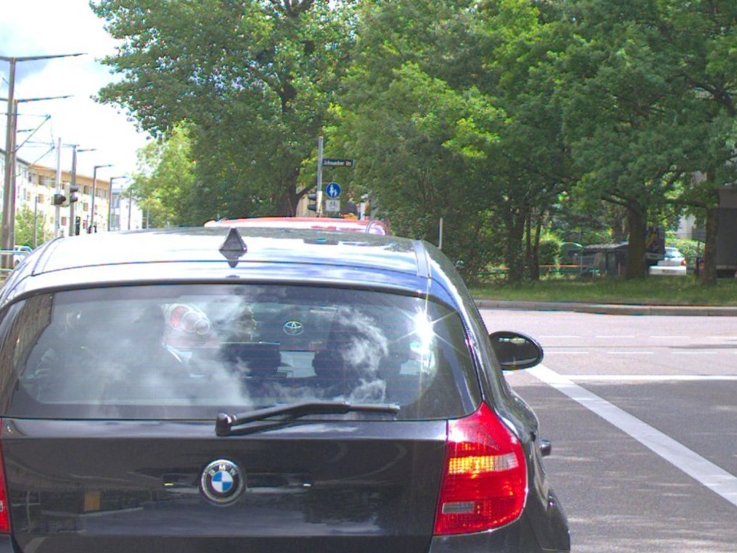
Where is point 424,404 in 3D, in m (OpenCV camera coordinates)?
(0.14, 0.32, 6.22)

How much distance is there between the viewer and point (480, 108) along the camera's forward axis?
6441 centimetres

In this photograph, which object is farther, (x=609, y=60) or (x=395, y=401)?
(x=609, y=60)

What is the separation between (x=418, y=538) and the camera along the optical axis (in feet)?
18.5

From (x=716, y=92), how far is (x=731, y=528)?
5274cm

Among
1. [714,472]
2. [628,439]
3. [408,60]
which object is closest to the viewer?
[714,472]

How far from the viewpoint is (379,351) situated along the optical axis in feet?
23.2

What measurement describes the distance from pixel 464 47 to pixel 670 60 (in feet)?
51.6

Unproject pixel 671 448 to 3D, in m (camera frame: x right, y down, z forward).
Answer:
(1.96, 1.10, 16.19)

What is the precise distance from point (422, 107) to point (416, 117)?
21.8 feet

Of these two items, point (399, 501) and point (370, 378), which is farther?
point (370, 378)

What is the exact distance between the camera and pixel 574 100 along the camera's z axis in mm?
62300

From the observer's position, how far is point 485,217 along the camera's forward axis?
70.6 m

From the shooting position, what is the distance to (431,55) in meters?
72.7

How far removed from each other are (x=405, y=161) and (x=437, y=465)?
67.5 m

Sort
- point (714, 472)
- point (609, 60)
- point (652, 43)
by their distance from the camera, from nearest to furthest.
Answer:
1. point (714, 472)
2. point (652, 43)
3. point (609, 60)

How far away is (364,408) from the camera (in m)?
5.76

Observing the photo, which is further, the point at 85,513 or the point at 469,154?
the point at 469,154

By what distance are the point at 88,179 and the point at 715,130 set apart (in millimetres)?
18108

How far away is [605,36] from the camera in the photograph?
5858cm

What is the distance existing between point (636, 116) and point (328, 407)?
61.0 meters

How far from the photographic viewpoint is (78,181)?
65.9 m

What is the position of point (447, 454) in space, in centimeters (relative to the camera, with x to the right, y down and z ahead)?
(18, 40, 565)
